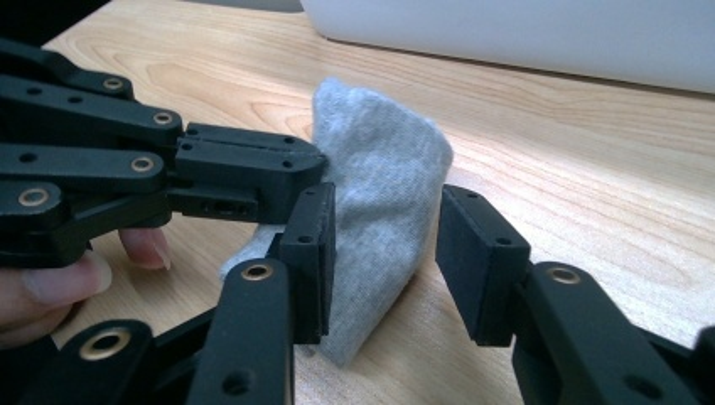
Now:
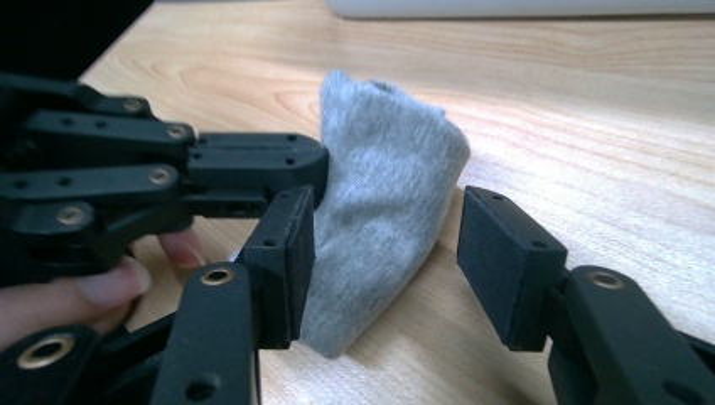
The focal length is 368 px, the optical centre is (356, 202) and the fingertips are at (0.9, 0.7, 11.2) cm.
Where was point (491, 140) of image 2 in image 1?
[466, 175]
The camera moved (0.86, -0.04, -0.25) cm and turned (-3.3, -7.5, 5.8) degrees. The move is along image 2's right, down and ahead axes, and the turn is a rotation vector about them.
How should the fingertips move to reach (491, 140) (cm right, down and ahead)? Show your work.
Match in image 1: (466, 175)
Lens distortion: small
Corrected for the turn = (466, 175) rotated by (3.3, 7.5, -5.8) degrees = (517, 138)
Shift in x = 517 - 491 = 26 px
Pixels from centre = 517 - 356 = 161 px
Depth = (focal length * move right - pixels from centre * move ahead) / shift = (368 * 0.86 - 161 * (-0.25)) / 26 = (316.48 - (-40.25)) / 26 = 356.73 / 26 = 13.7 cm
Right of the camera = (x - centre x) * depth / focal length = (491 - 356) * 13.7 / 368 = 5.0 cm
Down from the camera = (y - centre y) * depth / focal length = (140 - 202) * 13.7 / 368 = -2.3 cm
From the fingertips = (right, down, depth) - fingertips = (5.0, -2.3, 13.7) - (0.9, 0.7, 11.2) = (4.1, -3.0, 2.5) cm
Between the fingers? no
